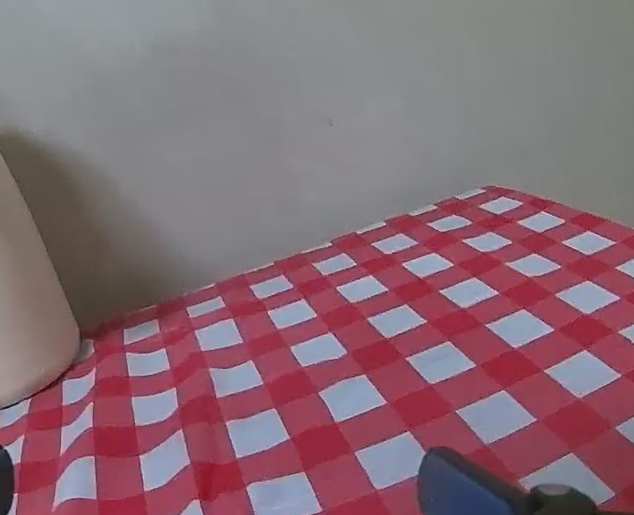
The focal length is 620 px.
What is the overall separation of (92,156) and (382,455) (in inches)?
14.44

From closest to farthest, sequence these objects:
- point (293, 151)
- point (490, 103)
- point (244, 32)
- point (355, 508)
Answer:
point (355, 508) < point (244, 32) < point (293, 151) < point (490, 103)

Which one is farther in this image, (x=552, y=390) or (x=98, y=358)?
(x=98, y=358)

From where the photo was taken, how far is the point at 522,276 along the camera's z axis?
41.4 cm

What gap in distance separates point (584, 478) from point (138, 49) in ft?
1.51

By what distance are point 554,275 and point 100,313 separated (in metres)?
0.39

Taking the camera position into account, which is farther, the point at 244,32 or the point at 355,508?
the point at 244,32

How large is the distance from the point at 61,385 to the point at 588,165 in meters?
0.60

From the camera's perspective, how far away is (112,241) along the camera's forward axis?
0.54 meters

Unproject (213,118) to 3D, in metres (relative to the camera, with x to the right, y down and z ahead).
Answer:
(-0.088, -0.123, 0.538)

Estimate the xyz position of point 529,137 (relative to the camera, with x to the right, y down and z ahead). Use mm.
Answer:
(231, -130, 646)

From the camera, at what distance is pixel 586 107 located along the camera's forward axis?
0.66 meters

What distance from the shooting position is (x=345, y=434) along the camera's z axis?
12.03 inches

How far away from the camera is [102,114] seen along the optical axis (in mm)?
506

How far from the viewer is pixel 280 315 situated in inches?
17.70

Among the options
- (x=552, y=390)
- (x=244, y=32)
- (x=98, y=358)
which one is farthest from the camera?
(x=244, y=32)

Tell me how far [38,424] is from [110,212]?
0.710 feet

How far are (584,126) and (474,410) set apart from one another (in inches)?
19.35

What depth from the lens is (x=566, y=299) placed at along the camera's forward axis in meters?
0.37

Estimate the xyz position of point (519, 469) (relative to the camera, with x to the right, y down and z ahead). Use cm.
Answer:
(9.0, 8.9, 25.1)

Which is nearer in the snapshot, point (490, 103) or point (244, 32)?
point (244, 32)

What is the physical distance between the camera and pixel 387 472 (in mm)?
272

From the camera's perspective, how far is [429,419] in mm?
301
